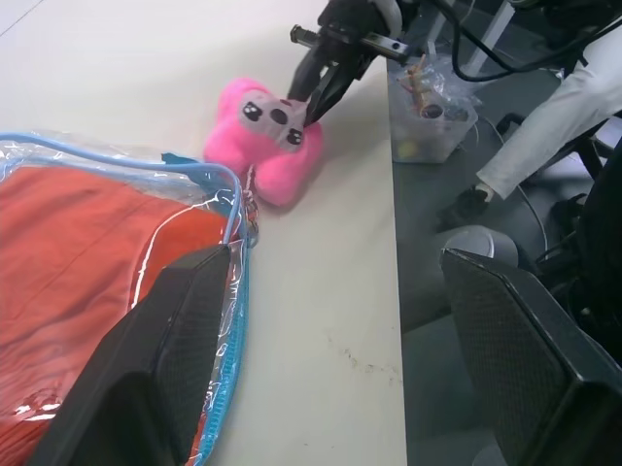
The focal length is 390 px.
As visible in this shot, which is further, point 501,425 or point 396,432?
point 396,432

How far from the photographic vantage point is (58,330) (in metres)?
0.196

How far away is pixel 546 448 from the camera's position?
61 millimetres

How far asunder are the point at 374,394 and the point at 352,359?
0.078ft

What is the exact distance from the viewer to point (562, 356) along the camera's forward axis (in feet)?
0.198

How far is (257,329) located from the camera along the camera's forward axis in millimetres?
241

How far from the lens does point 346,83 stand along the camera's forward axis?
308 mm

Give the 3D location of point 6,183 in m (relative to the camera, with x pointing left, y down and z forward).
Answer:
(0.208, -0.035, 0.259)

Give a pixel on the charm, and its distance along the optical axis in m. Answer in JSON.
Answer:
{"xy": [276, 160], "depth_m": 0.293}

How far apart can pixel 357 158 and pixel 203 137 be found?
129 mm

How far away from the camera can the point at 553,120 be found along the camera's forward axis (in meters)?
0.948

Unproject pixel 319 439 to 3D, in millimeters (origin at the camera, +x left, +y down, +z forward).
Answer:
(-5, 114, 210)

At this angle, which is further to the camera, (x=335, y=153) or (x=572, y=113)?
(x=572, y=113)

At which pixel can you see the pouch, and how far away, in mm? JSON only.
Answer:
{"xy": [235, 212], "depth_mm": 258}

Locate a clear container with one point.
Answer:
(428,112)

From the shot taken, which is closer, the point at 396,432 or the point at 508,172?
the point at 396,432

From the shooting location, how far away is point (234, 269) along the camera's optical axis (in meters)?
0.239

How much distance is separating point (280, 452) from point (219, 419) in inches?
1.51

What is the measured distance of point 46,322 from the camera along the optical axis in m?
0.197

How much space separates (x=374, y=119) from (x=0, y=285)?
1.026ft
